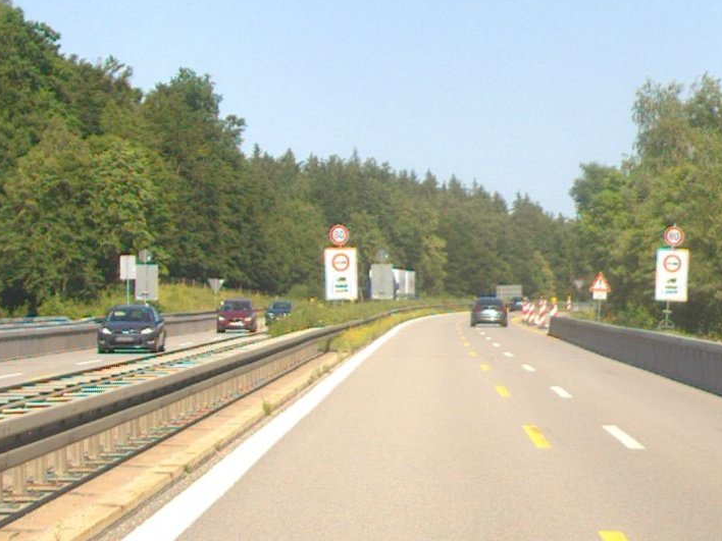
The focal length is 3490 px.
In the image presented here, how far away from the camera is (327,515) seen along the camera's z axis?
22802 millimetres

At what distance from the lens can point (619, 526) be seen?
21974 mm

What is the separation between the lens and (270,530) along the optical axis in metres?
21.3

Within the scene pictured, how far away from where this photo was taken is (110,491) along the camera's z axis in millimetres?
23520

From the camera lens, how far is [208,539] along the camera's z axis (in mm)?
20361

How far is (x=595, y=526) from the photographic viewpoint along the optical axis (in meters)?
21.9

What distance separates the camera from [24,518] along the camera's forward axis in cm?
2113

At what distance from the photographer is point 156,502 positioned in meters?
23.2
